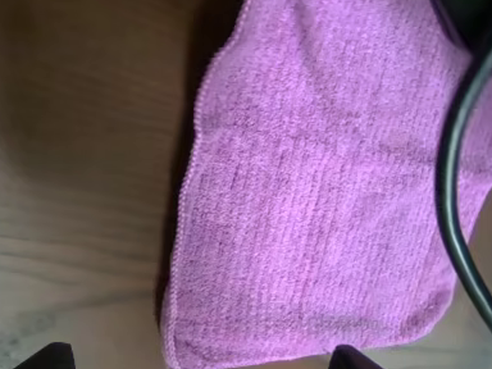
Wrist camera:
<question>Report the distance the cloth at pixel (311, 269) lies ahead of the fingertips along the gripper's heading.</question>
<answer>6.5 in</answer>
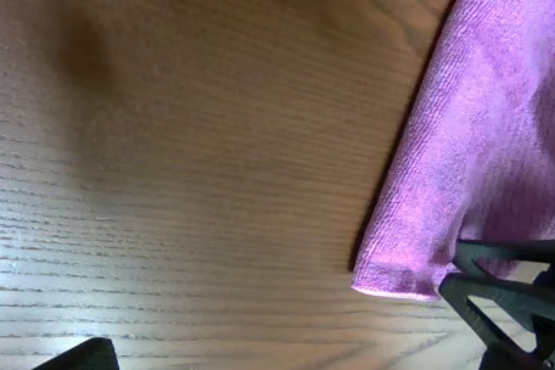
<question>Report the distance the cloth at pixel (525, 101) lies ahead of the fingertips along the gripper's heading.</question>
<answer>7.6 in</answer>
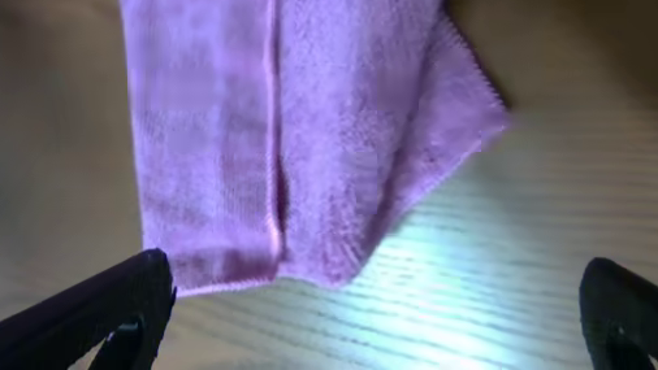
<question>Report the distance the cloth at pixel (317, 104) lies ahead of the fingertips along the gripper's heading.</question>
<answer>3.9 in</answer>
